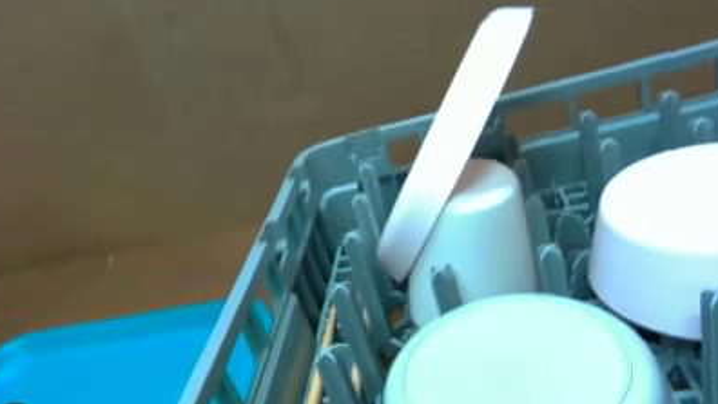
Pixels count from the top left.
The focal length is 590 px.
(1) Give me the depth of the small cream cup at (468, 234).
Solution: 11.7 in.
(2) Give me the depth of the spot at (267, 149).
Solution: 24.8 in.
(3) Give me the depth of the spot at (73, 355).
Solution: 19.6 in.
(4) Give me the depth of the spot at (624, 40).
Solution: 21.9 in.
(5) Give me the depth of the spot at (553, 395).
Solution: 7.7 in.
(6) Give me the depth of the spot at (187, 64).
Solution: 23.3 in.
